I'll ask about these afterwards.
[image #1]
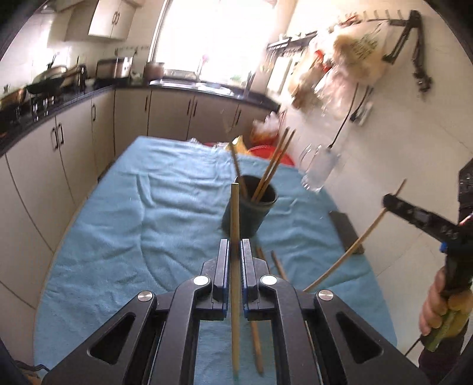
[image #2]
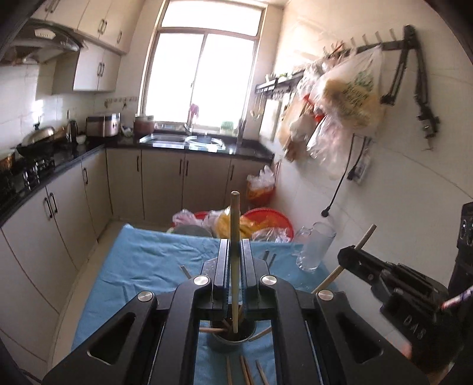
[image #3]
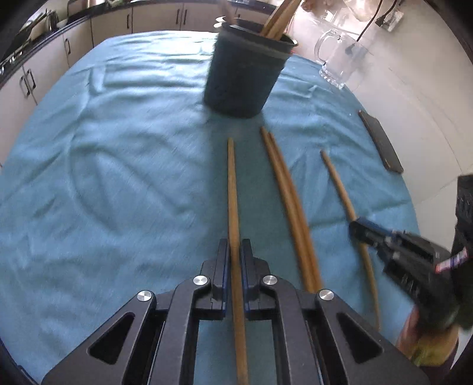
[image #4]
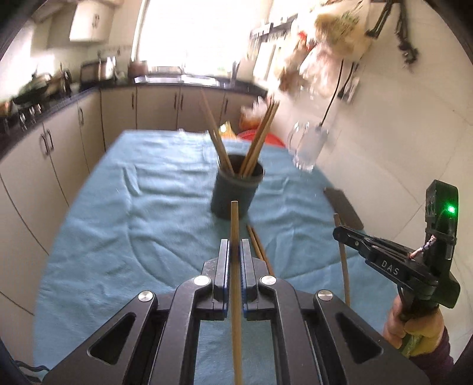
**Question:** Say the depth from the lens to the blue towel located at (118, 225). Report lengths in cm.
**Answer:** Looks like 26.4 cm.

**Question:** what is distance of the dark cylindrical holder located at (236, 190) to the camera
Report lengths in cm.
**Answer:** Close to 29.0 cm.

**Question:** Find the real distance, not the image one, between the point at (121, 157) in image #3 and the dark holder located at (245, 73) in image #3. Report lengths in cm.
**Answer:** I'd say 13.4 cm.

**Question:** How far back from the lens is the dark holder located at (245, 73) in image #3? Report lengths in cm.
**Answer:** I'd say 13.8 cm.

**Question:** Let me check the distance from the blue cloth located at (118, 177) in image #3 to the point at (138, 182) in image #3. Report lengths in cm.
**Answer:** 2.0 cm or so.

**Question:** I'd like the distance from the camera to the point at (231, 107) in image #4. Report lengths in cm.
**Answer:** Its depth is about 138.9 cm.

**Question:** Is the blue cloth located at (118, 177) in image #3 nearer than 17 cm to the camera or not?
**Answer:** yes

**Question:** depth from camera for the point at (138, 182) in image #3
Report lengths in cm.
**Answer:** I'd estimate 13.2 cm.

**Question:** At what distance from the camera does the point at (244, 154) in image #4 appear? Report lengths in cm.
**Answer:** That's 56.1 cm.

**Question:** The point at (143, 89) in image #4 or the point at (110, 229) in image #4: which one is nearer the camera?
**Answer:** Looks like the point at (110, 229) in image #4.

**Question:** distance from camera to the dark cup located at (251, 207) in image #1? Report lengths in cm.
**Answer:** Depth: 29.4 cm.

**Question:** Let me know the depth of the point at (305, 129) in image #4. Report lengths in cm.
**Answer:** The point at (305, 129) in image #4 sits about 53.7 cm away.

